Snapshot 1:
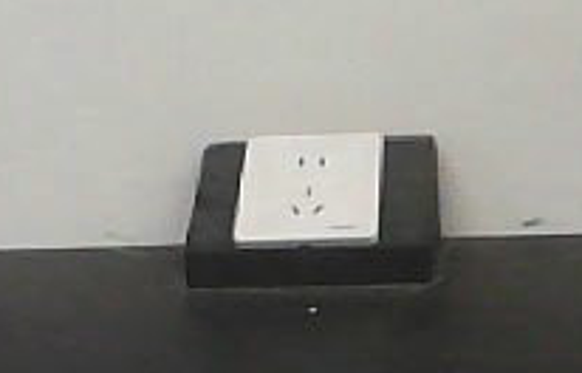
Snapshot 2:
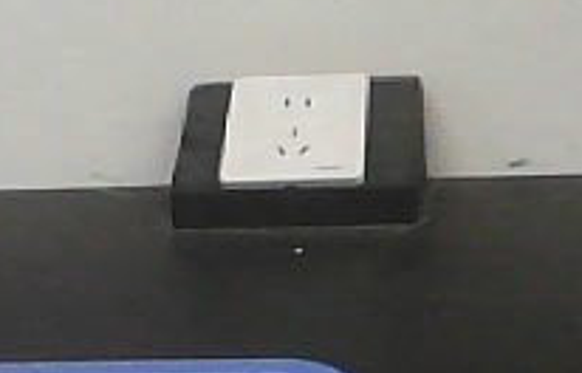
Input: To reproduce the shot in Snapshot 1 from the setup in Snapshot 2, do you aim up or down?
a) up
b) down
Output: a
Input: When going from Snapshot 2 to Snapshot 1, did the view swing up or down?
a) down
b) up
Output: b
